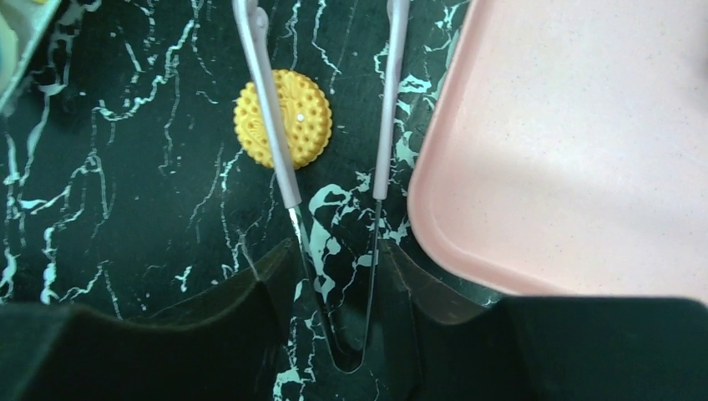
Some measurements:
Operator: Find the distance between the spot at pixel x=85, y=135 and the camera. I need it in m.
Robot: About 0.214 meters.
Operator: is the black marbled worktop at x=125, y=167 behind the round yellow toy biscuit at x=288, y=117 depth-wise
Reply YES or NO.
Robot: YES.
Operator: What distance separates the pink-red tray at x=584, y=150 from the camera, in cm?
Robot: About 15.1 centimeters.
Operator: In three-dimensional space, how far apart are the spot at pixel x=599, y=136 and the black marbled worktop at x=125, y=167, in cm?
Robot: About 24.3 centimeters.
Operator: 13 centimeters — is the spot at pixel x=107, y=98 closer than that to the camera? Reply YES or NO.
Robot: NO.
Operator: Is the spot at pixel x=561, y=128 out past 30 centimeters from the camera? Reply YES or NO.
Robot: NO.
